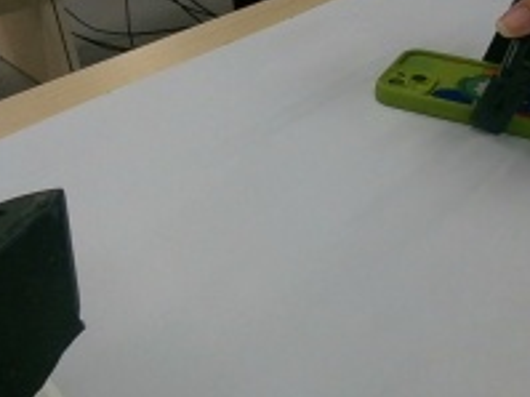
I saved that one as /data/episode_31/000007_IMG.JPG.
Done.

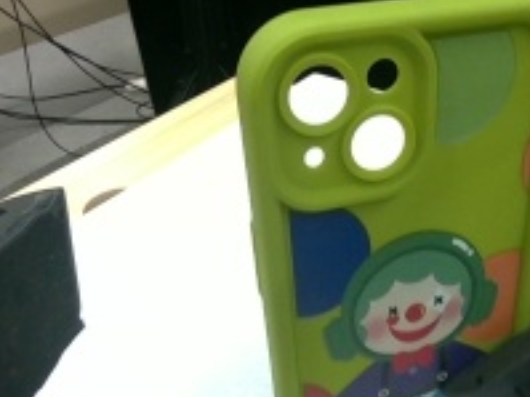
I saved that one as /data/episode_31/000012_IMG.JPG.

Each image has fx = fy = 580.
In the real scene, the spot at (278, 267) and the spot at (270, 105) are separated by 4 centimeters, point to point.
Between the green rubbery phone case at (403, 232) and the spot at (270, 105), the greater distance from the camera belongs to the green rubbery phone case at (403, 232).
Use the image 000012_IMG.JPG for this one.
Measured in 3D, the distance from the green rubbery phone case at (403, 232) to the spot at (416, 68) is 4 centimeters.
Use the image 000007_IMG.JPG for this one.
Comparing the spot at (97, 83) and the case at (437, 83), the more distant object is the spot at (97, 83).
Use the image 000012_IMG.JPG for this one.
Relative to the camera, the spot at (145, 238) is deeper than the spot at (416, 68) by 28 centimeters.
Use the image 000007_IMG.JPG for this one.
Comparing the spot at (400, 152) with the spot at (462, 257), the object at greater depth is the spot at (400, 152).
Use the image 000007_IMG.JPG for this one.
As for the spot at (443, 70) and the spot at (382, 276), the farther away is the spot at (443, 70).
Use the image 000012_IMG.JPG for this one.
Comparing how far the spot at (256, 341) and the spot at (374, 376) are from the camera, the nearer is the spot at (374, 376).
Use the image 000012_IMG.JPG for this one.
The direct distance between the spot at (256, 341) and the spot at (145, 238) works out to 12 centimeters.
